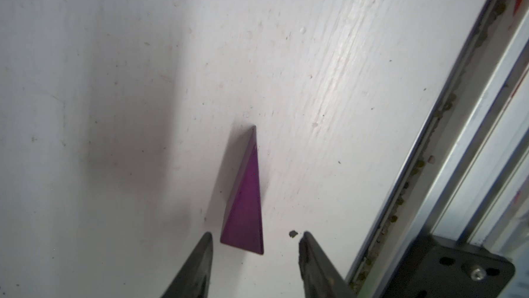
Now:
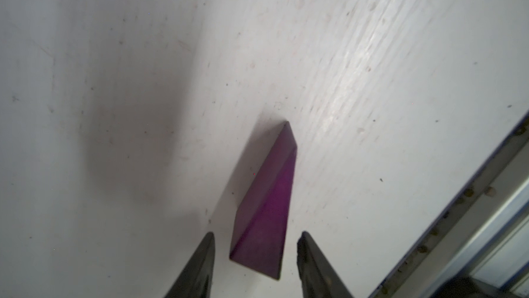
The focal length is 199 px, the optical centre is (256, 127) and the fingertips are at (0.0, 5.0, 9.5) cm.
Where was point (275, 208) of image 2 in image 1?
[248, 194]
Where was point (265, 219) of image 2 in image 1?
[242, 204]
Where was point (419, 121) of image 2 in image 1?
[359, 110]
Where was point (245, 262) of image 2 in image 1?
[233, 243]
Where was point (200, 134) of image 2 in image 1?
[187, 146]
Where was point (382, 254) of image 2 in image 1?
[355, 227]
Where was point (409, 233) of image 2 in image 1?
[373, 204]
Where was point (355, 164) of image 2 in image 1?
[315, 153]
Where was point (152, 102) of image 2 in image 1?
[145, 126]
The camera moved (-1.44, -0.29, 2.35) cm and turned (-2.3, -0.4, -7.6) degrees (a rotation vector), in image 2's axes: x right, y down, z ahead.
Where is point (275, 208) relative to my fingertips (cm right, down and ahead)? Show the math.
Match in image 1: (248, 194)
Lens distortion: small
With the camera's turn undone = (248, 194) rotated by (2.3, 0.4, 7.6) degrees = (241, 184)
Parallax in x = 241 − 275 = -34 px
Pixels from centre = 241 − 256 = -15 px
Depth = (focal length × move right − pixels from centre × move ahead) / parallax = (199 × (-1.44) − (-15) × 2.35) / (-34) = (-286.56 − (-35.25)) / (-34) = -251.31 / (-34) = 7.4 cm
Right of the camera ≈ 0.7 cm
Down from the camera ≈ 2.8 cm
From the fingertips = (right, down, depth) − fingertips = (0.7, 2.8, 7.4) − (0.0, 5.0, 9.5) = (0.7, -2.2, -2.1) cm
Between the fingers? no
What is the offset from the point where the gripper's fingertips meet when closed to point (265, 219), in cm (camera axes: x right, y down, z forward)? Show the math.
Match in image 1: (242, 204)
Lens distortion: small
With the camera's turn undone = (242, 204) rotated by (2.3, 0.4, 7.6) degrees = (234, 193)
Parallax in x = 234 − 265 = -31 px
Pixels from centre = 234 − 256 = -22 px
Depth = (focal length × move right − pixels from centre × move ahead) / parallax = (199 × (-1.44) − (-22) × 2.35) / (-31) = (-286.56 − (-51.7)) / (-31) = -234.86 / (-31) = 7.6 cm
Right of the camera ≈ 0.4 cm
Down from the camera ≈ 3.3 cm
From the fingertips = (right, down, depth) − fingertips = (0.4, 3.3, 7.6) − (0.0, 5.0, 9.5) = (0.4, -1.7, -1.9) cm
Between the fingers? no
